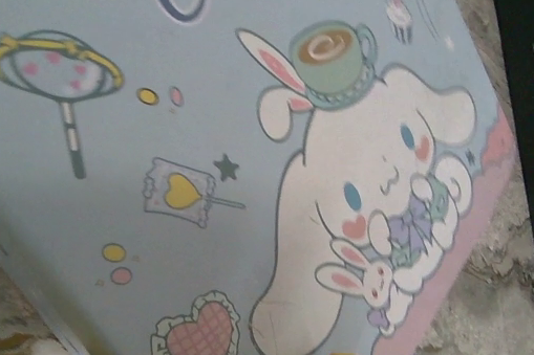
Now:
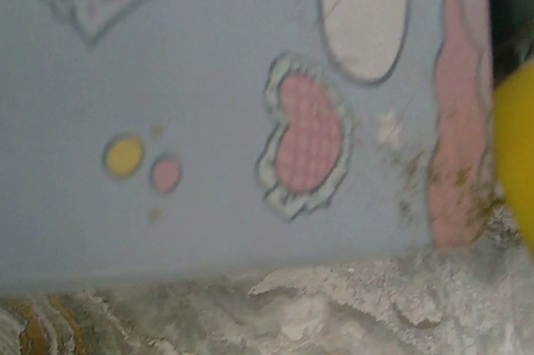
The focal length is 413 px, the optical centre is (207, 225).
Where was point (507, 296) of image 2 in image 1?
[500, 330]
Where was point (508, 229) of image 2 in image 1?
[497, 273]
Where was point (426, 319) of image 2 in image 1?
[430, 345]
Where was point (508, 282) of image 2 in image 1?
[500, 317]
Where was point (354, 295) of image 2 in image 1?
hidden
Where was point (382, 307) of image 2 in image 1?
hidden
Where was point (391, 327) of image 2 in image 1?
hidden
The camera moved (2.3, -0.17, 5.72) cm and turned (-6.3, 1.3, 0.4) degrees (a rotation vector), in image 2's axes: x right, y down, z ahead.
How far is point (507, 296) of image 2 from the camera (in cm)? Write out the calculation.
Match in image 1: (500, 330)
Lens distortion: small
Without the rotation = (500, 330) rotated by (6.3, -1.3, -0.4) degrees = (481, 280)
Disparity in x = 481 - 507 = -26 px
Pixels from centre = 481 - 207 = 274 px
Depth = (focal length · move right - pixels from centre · move ahead) / disparity = (413 · 2.3 - 274 · 5.72) / (-26) = (949.9 - 1567.28) / (-26) = -617.38 / (-26) = 23.7 cm
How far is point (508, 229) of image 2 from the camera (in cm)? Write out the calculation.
Match in image 1: (497, 273)
Lens distortion: small
Without the rotation = (497, 273) rotated by (6.3, -1.3, -0.4) degrees = (482, 225)
Disparity in x = 482 - 508 = -26 px
Pixels from centre = 482 - 207 = 275 px
Depth = (focal length · move right - pixels from centre · move ahead) / disparity = (413 · 2.3 - 275 · 5.72) / (-26) = (949.9 - 1573) / (-26) = -623.1 / (-26) = 24.0 cm
